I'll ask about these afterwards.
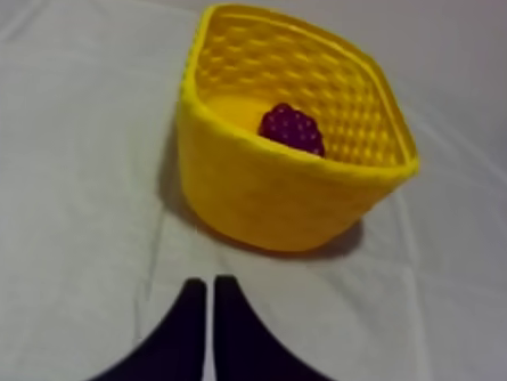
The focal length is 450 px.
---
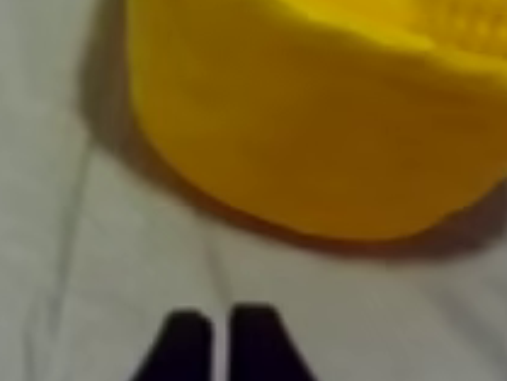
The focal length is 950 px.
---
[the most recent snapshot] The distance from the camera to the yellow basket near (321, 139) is 25.7 cm.
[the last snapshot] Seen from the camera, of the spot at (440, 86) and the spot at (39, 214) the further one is the spot at (39, 214).
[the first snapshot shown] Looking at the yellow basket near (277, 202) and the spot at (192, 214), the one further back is the spot at (192, 214).
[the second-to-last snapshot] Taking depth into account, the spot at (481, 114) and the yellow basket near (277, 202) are 52.6 cm apart.
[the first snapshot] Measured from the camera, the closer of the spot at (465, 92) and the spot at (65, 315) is the spot at (65, 315).
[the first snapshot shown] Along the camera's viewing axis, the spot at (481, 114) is 62.9 cm out.
